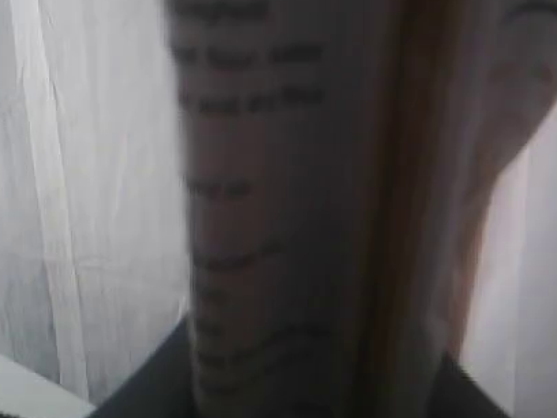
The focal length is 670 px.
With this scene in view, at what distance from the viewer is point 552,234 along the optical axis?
0.411 m

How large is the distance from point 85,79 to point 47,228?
0.212 metres

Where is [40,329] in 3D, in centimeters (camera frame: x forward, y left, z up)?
(89.6, 30.7, -15.5)

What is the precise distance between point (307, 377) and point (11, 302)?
3.039 feet

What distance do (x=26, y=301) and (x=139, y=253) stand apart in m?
0.272

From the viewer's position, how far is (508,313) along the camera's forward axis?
442 millimetres

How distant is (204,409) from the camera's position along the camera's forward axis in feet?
0.276

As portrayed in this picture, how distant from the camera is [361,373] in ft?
0.302

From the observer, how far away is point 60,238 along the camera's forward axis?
32.17 inches

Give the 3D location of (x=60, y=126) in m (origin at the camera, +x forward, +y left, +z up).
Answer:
(0.767, 0.244, 0.093)

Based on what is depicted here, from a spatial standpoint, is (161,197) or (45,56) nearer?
(161,197)

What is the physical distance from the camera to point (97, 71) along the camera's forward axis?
2.301ft

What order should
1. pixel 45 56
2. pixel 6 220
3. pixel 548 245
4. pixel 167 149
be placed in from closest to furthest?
pixel 548 245, pixel 167 149, pixel 45 56, pixel 6 220

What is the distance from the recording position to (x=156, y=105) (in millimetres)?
651

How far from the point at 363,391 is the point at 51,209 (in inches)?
30.81

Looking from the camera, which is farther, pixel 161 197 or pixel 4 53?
pixel 4 53

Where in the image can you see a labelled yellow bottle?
[281, 153]

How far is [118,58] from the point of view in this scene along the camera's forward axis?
0.675 m
